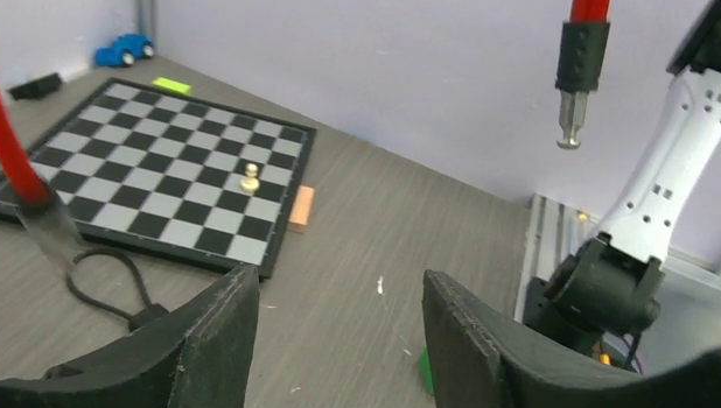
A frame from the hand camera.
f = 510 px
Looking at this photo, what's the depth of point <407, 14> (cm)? 72.5
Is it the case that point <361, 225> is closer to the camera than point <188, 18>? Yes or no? Yes
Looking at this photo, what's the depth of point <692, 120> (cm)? 46.6
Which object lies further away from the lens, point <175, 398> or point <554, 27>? point <554, 27>
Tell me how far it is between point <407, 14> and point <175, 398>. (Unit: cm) 72.0
